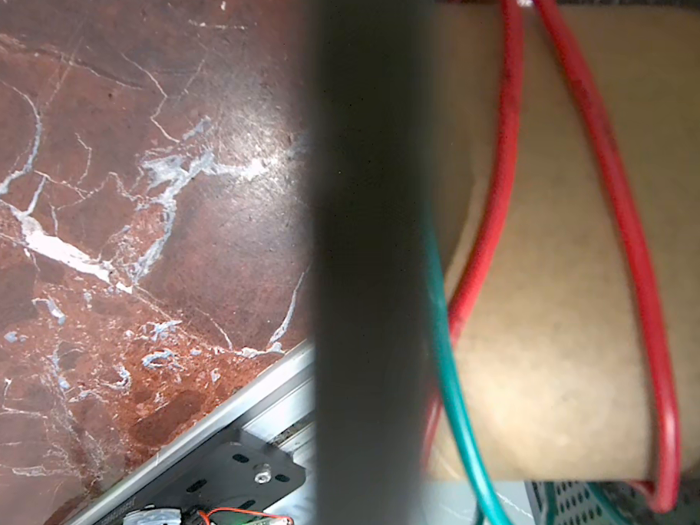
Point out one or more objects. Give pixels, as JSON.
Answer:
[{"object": "cardboard core", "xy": [698, 302]}, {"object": "red cable", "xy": [619, 206]}]

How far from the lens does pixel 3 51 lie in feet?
0.549

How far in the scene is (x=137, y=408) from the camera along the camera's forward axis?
0.278 metres

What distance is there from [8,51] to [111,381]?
0.502 ft

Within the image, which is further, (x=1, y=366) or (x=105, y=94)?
(x=1, y=366)

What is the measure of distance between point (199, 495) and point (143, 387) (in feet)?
0.324

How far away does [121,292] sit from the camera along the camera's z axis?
0.232m

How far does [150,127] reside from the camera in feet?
0.622

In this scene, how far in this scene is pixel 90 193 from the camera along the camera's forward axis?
0.659 ft

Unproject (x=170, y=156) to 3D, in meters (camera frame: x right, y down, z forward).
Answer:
(-0.068, -0.038, 0.198)

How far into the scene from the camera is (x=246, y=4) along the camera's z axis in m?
0.171

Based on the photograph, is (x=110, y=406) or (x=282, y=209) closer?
(x=282, y=209)

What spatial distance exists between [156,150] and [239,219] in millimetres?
42

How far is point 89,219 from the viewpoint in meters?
0.208

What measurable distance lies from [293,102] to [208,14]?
1.57 inches

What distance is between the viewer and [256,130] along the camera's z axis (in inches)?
7.78

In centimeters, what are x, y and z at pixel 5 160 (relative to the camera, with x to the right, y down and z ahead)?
(-12.5, -3.4, 18.8)

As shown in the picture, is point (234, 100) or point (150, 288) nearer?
point (234, 100)
